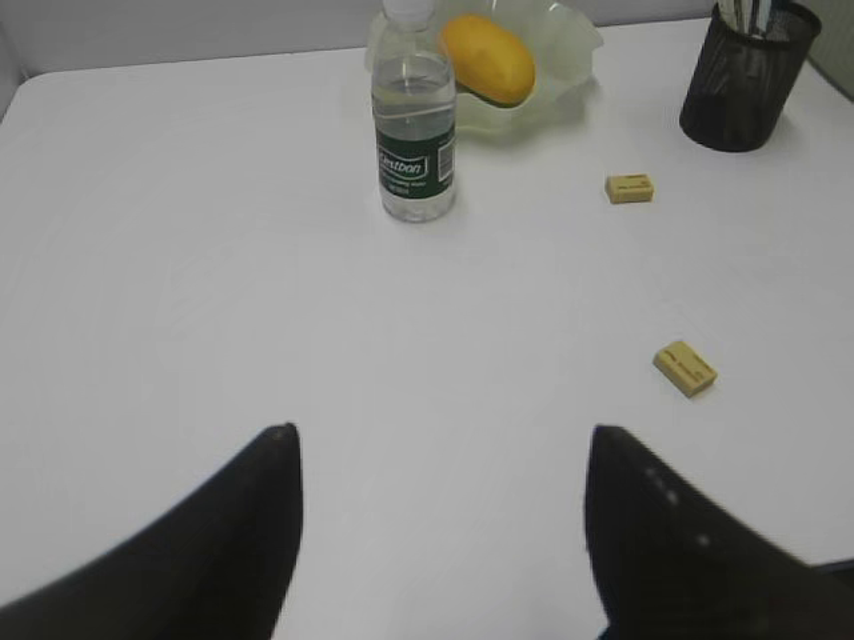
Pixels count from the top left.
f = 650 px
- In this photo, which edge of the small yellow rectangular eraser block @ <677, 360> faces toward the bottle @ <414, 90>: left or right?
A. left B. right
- A.
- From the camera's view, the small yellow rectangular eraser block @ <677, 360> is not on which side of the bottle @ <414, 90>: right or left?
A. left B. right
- A.
